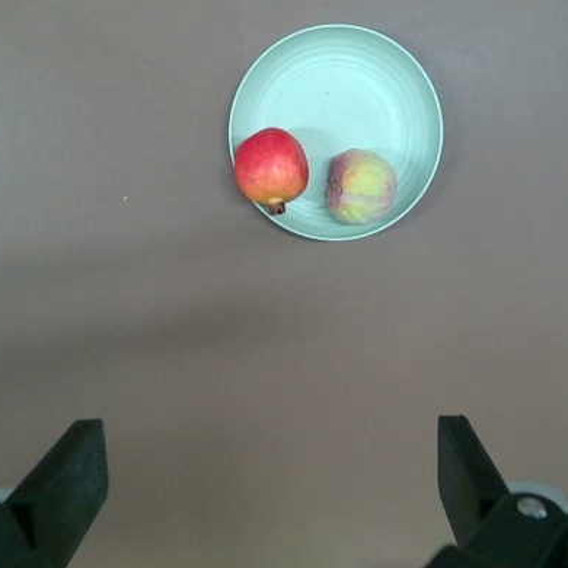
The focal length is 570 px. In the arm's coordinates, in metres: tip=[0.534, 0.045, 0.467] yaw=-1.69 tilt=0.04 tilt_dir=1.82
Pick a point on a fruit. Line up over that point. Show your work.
Fruit: at (271, 168)
Going straight down, the gripper lands at: (311, 222)
Gap right in the image ≈ -0.036 m
Gap up in the image ≈ 0.061 m
Image right, in the arm's axes = (cos(yaw), sin(yaw)) = (cos(-1.69), sin(-1.69)) = (-0.119, -0.993)
Image up, in the arm's axes = (-sin(yaw), cos(yaw)) = (0.993, -0.119)
Move = gap right * image right + gap up * image up = -0.036 * (-0.119, -0.993) + 0.061 * (0.993, -0.119) = (0.065, 0.028) m
Goal = tip + move = (0.534, 0.045) + (0.065, 0.028) = (0.599, 0.073) m
Distance to move = sqrt(0.065^2 + 0.028^2) = 0.071 m
Already lined up (within 0.02 m)? 0.071 >= 0.02, so no
